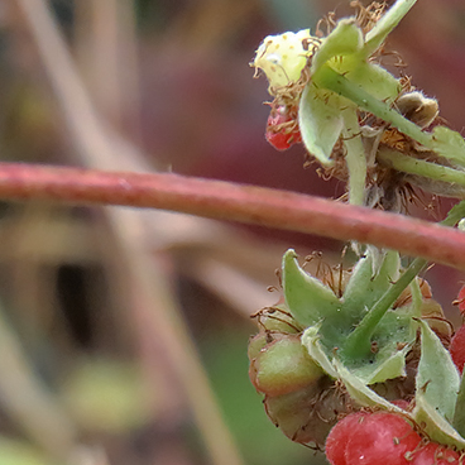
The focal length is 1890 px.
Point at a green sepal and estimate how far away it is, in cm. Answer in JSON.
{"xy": [346, 319], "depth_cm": 11.5}
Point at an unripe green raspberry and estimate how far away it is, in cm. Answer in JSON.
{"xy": [292, 380], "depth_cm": 11.6}
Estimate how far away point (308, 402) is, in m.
0.12
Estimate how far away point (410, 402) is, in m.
0.12
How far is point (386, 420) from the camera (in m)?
0.11
